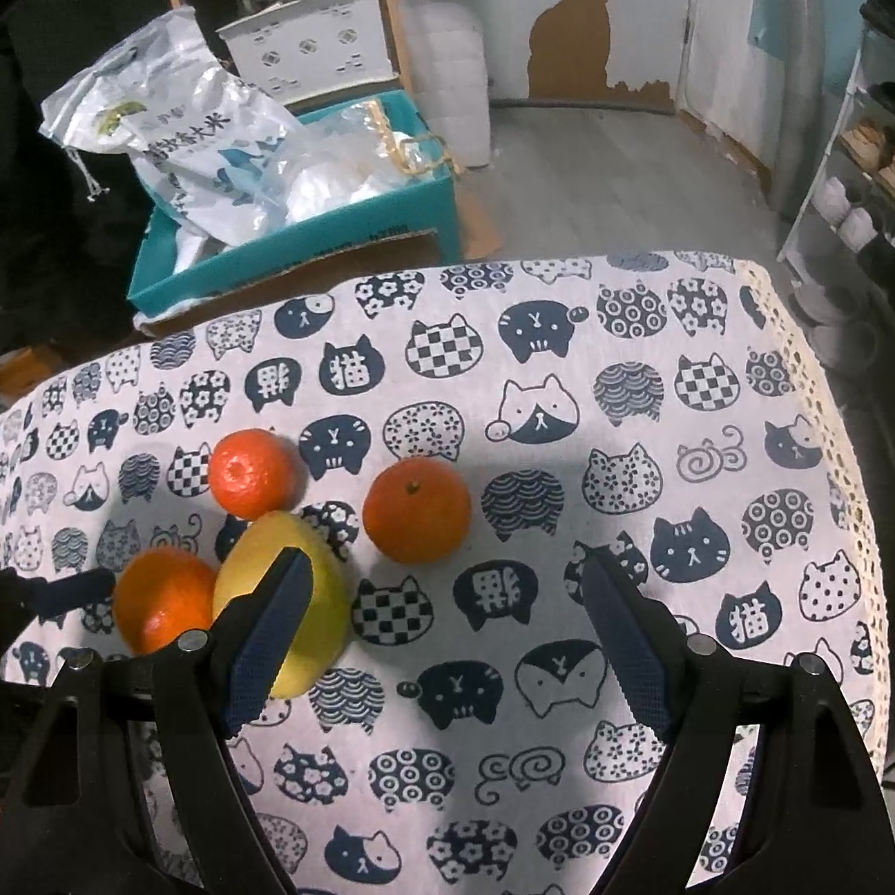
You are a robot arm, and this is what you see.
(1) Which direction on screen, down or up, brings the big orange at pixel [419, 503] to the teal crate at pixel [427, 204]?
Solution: up
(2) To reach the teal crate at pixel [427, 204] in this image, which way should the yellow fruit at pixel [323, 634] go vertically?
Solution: up
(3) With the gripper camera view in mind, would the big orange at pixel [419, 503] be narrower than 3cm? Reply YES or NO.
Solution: NO.
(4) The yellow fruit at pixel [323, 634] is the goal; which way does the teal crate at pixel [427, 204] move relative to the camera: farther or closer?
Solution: closer
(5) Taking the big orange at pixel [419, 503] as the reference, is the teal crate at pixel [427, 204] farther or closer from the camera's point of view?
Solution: farther
